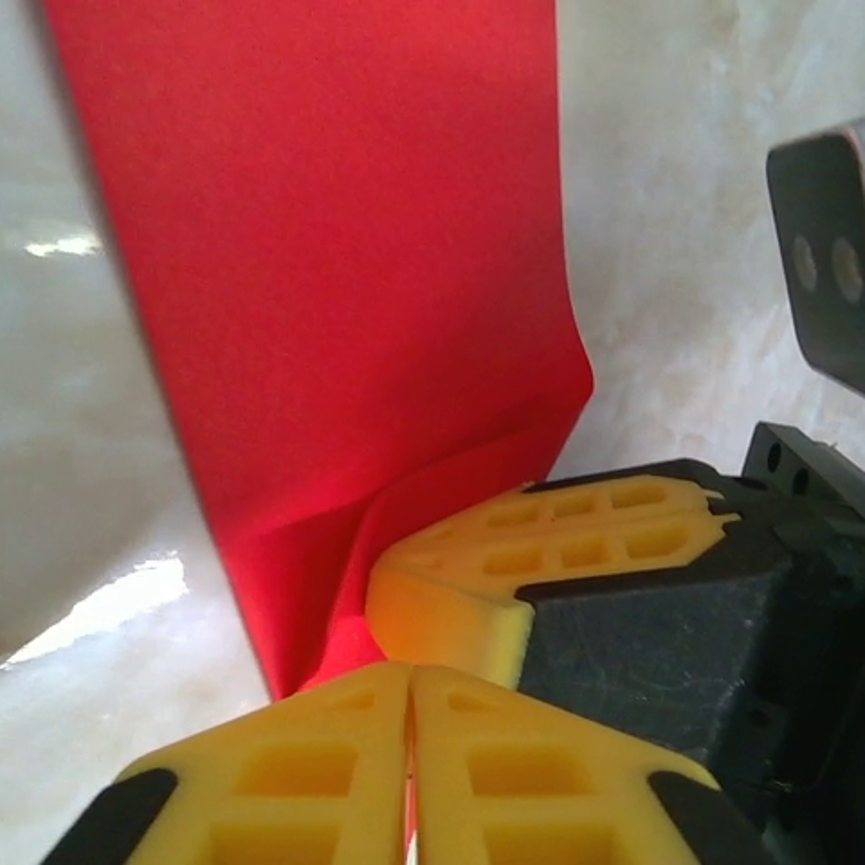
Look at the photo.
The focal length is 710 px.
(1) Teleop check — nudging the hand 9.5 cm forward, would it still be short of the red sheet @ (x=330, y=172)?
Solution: nope
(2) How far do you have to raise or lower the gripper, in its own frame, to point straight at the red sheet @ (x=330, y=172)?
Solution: up 6.1 cm
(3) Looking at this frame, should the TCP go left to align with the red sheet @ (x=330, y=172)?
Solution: yep
